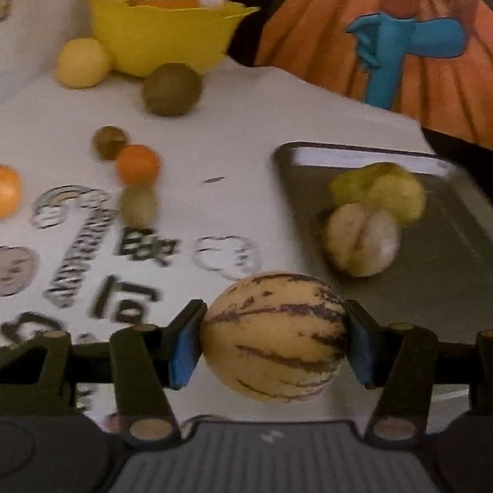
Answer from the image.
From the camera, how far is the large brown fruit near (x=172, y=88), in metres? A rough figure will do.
0.38
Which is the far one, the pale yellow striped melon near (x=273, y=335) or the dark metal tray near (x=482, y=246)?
dark metal tray
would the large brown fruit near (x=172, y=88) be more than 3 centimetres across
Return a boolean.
True
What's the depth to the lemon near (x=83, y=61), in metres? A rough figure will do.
0.38
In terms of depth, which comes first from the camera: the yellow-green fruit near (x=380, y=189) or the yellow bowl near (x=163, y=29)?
yellow-green fruit
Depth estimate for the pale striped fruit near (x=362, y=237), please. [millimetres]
248
